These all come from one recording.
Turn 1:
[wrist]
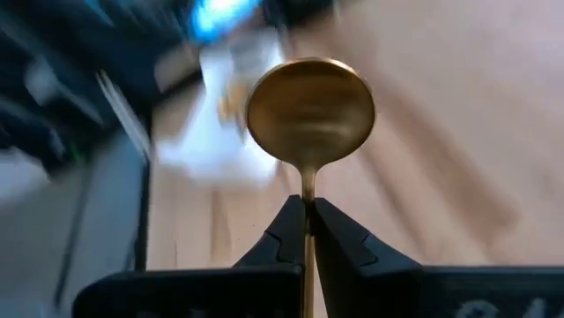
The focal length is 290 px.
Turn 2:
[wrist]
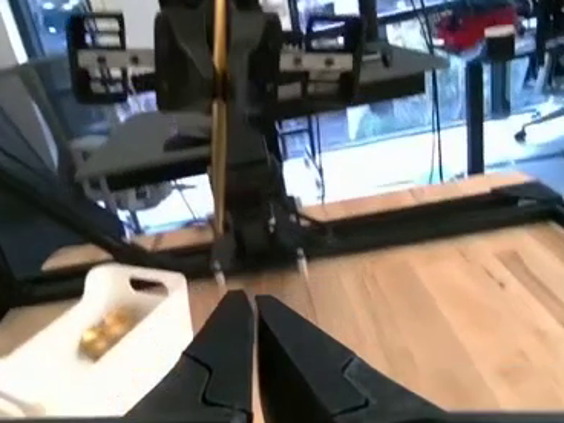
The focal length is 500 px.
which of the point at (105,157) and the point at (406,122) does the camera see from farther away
the point at (406,122)

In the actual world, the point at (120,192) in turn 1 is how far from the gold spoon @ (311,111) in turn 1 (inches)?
around 19.8 inches

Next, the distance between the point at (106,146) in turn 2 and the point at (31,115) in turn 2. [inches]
around 39.4 inches

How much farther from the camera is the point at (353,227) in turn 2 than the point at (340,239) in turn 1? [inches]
24.7 inches

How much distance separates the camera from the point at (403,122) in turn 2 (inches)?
around 141.8 inches

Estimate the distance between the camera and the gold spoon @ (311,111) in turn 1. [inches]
around 3.9 inches

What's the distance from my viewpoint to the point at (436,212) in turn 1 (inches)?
around 10.4 inches

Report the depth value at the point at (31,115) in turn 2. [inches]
around 77.7 inches

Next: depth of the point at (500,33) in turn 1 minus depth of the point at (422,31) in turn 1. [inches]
around -2.1 inches

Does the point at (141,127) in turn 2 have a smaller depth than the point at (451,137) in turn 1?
no

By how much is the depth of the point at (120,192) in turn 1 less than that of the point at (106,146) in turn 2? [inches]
28.3 inches

